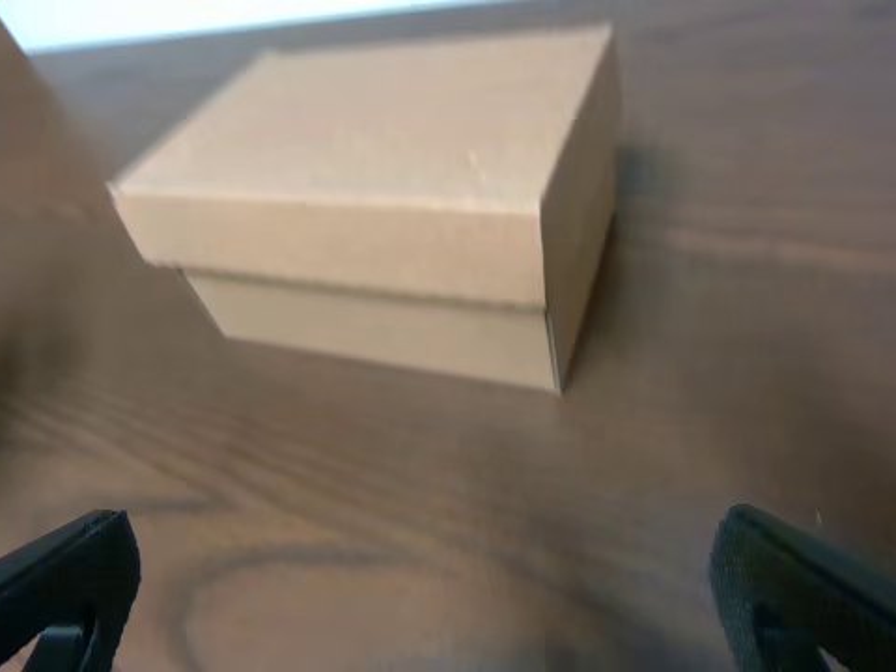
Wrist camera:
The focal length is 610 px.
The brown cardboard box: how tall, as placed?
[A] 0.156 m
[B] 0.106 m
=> B
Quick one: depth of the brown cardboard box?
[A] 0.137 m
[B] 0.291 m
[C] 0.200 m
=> C
